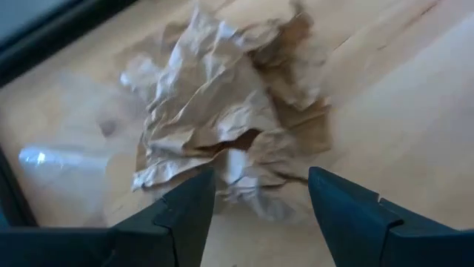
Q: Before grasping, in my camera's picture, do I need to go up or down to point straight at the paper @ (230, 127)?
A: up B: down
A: A
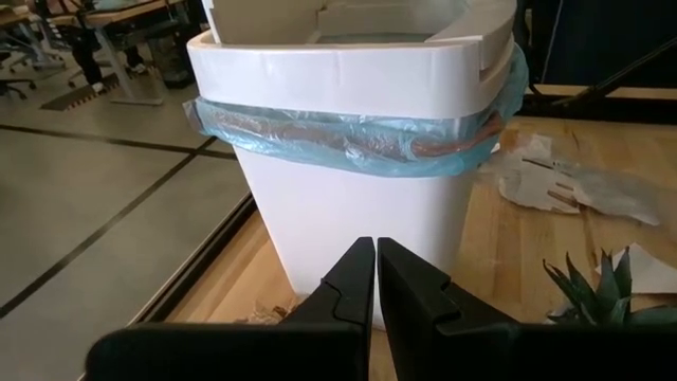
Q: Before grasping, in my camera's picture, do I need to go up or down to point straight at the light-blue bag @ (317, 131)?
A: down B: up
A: B
